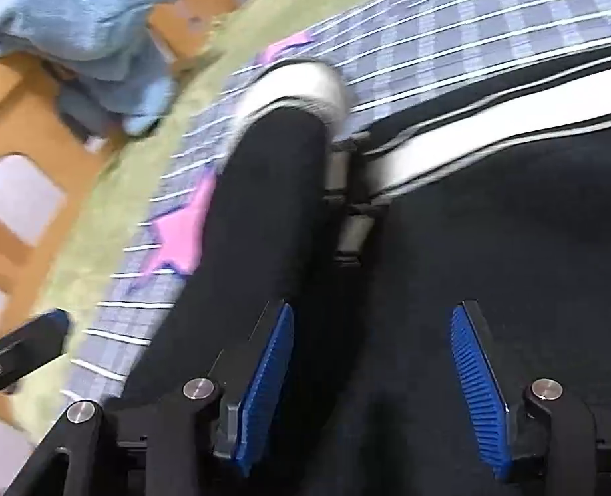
Operator: Relative to the camera, is the point at 87,22 farther off than the point at 233,362?
Robot: Yes
Operator: Checking: how far is the point at 184,207 from my camera right now?
Robot: 450 millimeters
Operator: the depth at the point at 132,314?
Robot: 380 millimeters
